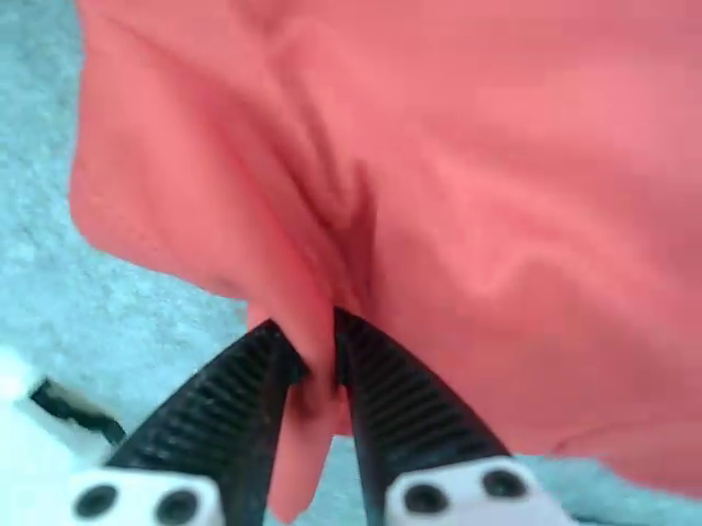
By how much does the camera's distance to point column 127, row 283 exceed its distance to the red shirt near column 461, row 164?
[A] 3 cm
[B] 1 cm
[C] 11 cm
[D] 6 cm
D
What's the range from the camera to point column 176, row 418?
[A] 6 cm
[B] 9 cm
B
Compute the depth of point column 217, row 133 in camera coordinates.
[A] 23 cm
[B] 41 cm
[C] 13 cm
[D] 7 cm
C
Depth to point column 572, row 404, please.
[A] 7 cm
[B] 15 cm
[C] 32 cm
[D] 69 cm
B
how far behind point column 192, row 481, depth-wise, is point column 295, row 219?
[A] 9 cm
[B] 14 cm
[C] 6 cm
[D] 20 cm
C
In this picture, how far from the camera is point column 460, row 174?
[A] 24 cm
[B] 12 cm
B
